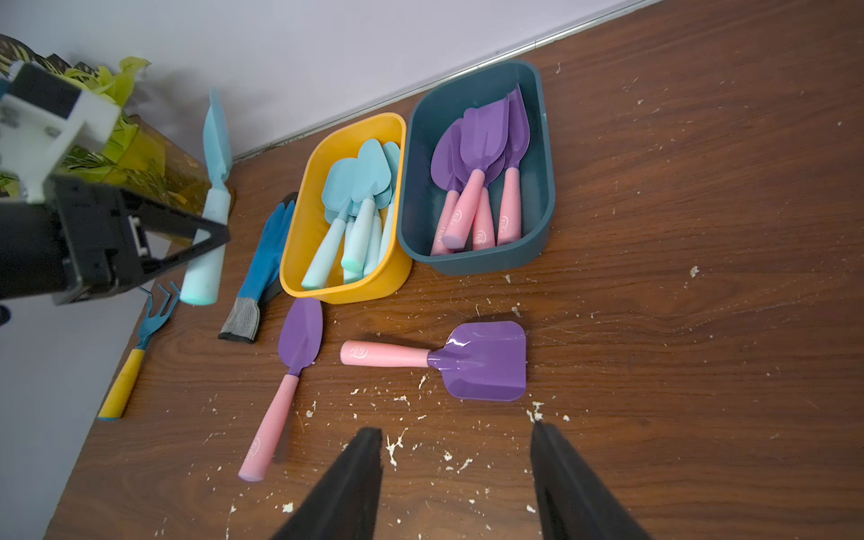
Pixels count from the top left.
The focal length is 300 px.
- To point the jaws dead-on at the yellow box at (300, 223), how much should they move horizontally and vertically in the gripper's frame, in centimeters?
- left: 20.4 cm, down: 4.3 cm
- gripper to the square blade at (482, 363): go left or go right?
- right
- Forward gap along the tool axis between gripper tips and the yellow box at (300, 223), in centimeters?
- 33.6 cm
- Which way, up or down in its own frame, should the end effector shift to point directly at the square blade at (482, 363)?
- down
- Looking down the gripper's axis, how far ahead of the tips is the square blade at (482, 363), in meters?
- 0.169 m
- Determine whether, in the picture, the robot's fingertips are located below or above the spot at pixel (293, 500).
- above
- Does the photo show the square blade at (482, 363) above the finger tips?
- yes
